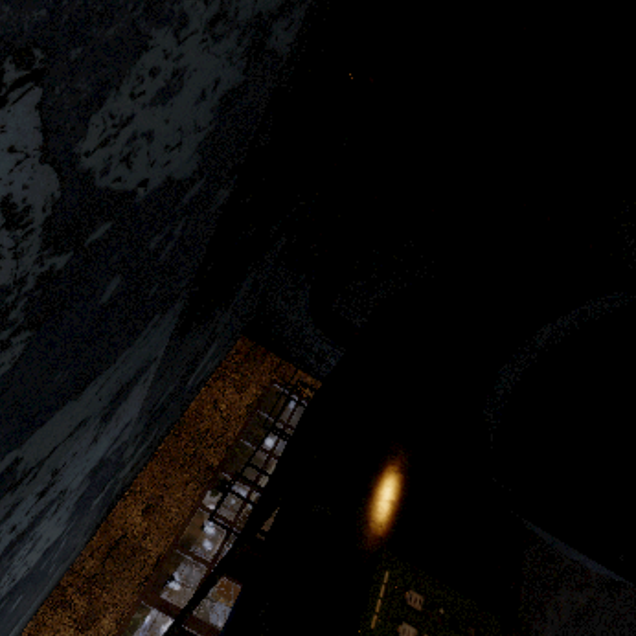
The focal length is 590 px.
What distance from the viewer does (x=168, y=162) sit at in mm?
5128

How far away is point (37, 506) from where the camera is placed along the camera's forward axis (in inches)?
337

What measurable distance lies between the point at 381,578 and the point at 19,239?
705 cm

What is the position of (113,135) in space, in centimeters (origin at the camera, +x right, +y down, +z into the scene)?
(-133, -124, 394)

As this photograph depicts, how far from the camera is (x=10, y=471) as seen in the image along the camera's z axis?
6471 mm

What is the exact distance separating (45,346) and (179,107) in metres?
2.28

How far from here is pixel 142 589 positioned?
53.5ft

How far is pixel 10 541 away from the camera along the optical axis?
8.33 metres

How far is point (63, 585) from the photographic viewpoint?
15716mm

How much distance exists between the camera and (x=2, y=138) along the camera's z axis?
297 cm

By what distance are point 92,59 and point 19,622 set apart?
1355cm

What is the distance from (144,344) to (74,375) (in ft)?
6.92

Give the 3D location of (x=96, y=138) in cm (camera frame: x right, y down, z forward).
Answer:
(-137, -116, 378)

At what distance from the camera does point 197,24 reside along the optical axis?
401 centimetres

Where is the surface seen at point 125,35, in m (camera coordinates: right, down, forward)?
(-1.08, -1.63, 3.33)

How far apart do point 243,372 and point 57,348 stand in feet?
53.3

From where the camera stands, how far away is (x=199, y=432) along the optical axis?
19576 millimetres
